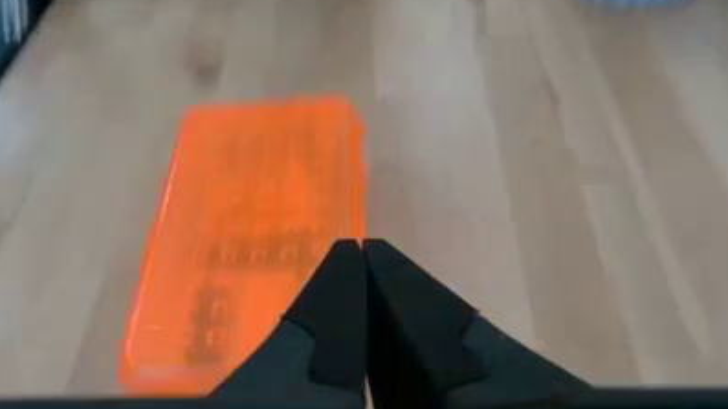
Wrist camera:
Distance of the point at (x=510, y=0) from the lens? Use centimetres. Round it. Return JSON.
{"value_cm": 58}
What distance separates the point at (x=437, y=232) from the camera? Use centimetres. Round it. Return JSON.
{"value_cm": 41}
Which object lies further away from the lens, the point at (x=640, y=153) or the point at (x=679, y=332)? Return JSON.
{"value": "point at (x=640, y=153)"}
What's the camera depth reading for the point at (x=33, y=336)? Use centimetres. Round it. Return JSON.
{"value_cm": 37}
